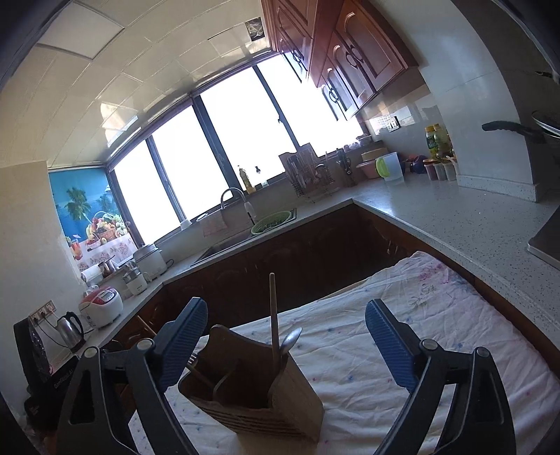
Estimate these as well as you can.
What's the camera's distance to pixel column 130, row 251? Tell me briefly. 1.92 m.
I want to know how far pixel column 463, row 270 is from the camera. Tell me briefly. Pixel column 463, row 270 sits about 0.32 m away.
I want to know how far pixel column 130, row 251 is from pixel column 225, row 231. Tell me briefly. I get 1.20 m.
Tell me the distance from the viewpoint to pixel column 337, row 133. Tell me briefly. 1.70 m.
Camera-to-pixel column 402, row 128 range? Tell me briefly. Somewhere near 1.13 m.
